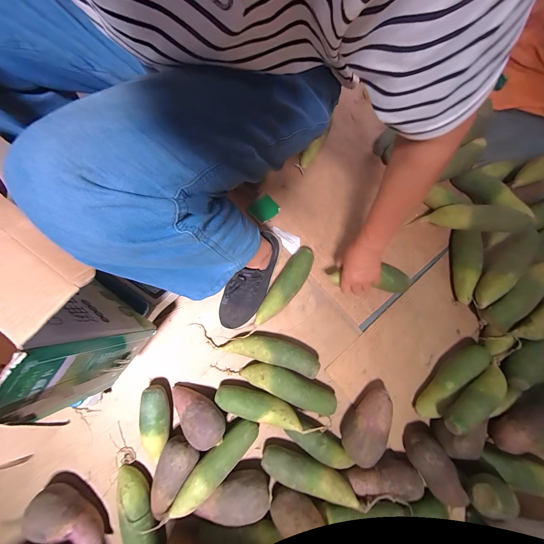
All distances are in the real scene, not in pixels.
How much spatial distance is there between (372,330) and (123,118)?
600 millimetres

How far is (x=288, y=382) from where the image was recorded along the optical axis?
53.4 cm

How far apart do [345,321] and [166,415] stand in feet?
1.460

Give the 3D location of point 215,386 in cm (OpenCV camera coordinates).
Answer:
(-12.9, 26.1, 56.9)

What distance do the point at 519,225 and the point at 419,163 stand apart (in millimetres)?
447

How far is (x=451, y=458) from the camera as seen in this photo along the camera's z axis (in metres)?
0.506

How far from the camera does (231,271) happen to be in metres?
0.427

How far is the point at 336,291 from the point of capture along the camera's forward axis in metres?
0.622

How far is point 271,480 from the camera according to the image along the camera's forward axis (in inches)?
21.14

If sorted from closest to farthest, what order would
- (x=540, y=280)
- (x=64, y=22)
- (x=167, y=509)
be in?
(x=64, y=22) → (x=167, y=509) → (x=540, y=280)

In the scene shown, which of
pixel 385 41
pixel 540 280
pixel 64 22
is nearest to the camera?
pixel 385 41

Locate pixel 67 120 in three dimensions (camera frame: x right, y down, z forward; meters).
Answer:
(-0.136, -0.100, 0.166)

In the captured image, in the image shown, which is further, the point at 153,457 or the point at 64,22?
the point at 153,457

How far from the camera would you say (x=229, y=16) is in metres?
0.175

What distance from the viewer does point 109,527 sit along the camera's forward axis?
518 mm

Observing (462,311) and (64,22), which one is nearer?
(64,22)

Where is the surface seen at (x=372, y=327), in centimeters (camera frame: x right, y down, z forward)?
(24.0, 13.4, 60.1)

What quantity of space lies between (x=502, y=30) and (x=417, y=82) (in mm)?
51

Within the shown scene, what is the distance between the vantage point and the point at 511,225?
0.561 metres

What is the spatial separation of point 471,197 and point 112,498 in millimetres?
1093

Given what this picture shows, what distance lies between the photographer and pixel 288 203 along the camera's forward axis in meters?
0.658

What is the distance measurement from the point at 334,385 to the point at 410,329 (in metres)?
0.228
